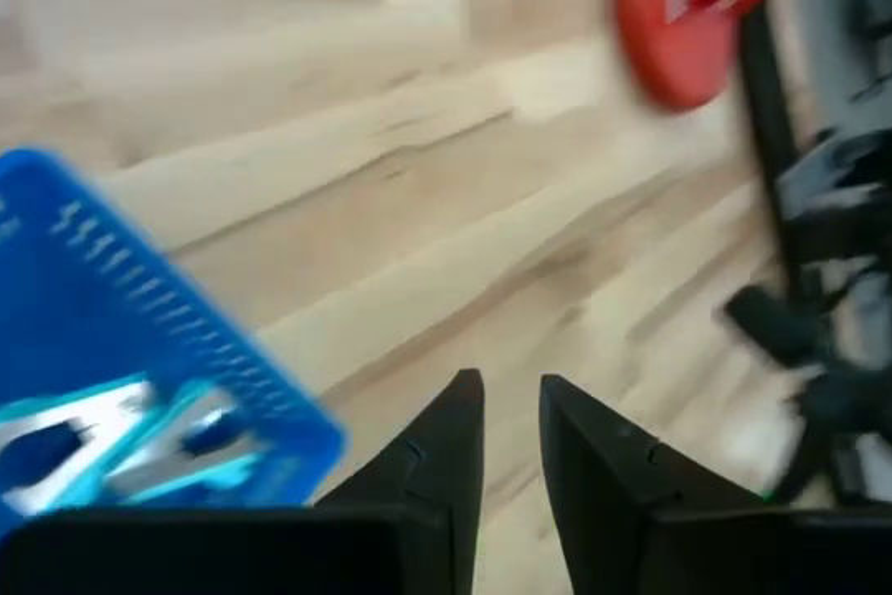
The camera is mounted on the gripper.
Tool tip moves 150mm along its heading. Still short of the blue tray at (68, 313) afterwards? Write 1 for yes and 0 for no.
0
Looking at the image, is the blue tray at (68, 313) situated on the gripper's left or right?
left
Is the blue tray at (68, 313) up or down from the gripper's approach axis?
down
